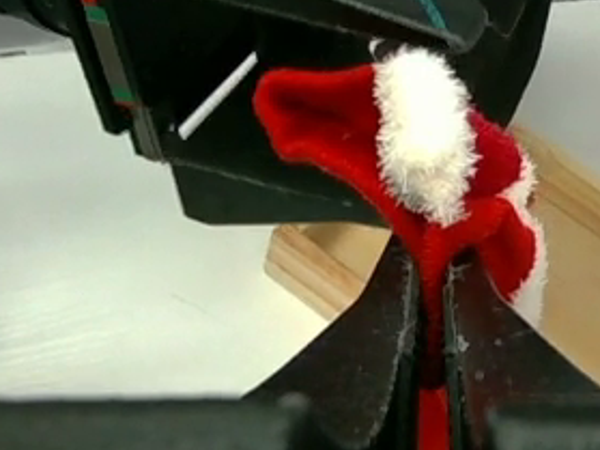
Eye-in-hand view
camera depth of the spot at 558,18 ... 882 mm
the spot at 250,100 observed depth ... 215 mm
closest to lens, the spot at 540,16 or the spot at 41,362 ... the spot at 540,16
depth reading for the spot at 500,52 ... 404 mm
